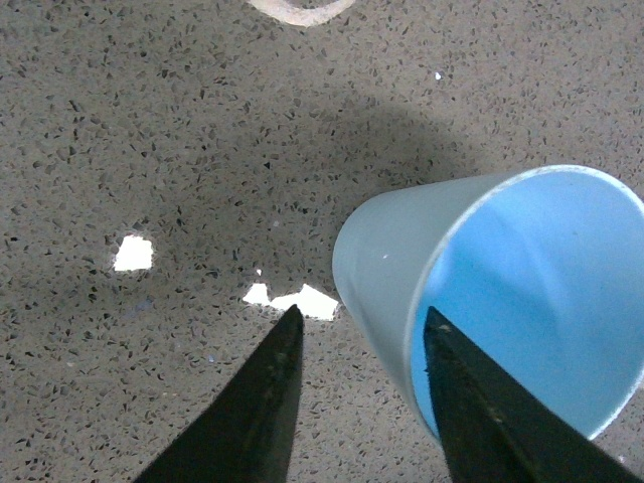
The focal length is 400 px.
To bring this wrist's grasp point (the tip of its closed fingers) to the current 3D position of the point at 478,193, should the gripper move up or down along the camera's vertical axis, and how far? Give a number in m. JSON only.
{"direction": "up", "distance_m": 0.030}

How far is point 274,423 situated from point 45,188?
11.3cm

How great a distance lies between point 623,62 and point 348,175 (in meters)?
0.153

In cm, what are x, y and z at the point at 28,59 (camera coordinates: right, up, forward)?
(-9.0, 5.8, 12.3)

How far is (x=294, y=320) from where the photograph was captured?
92mm

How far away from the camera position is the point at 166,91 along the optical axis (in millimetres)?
135

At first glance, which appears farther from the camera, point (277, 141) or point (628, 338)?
point (277, 141)

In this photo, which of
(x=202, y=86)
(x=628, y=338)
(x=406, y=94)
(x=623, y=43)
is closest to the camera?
(x=628, y=338)

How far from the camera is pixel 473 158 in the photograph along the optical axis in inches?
6.91

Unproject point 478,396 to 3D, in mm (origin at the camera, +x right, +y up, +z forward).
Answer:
(28, -27, 71)

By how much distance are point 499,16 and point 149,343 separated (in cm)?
19.4

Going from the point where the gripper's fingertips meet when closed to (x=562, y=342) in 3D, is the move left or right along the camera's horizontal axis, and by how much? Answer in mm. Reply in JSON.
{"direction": "right", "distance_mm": 65}

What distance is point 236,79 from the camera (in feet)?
0.465

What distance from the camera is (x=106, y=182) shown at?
134 millimetres

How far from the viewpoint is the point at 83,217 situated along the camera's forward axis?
5.25 inches

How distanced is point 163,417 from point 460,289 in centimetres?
12.7

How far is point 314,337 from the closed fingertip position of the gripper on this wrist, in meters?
0.068

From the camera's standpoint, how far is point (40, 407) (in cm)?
13.8

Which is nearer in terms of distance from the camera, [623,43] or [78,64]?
[78,64]

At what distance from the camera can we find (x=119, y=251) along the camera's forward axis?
0.138m

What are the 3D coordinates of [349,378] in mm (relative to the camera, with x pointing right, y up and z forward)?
(12, -57, 173)

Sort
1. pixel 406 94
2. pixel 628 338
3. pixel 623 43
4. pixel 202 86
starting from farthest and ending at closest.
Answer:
pixel 623 43
pixel 406 94
pixel 202 86
pixel 628 338

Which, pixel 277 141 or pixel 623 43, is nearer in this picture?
pixel 277 141

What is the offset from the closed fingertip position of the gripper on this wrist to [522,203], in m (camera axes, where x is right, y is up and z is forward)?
(0.052, 0.032, 0.022)

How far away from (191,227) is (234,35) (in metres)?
0.069

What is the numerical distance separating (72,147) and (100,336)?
0.065 meters

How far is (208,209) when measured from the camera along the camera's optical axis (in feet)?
0.476
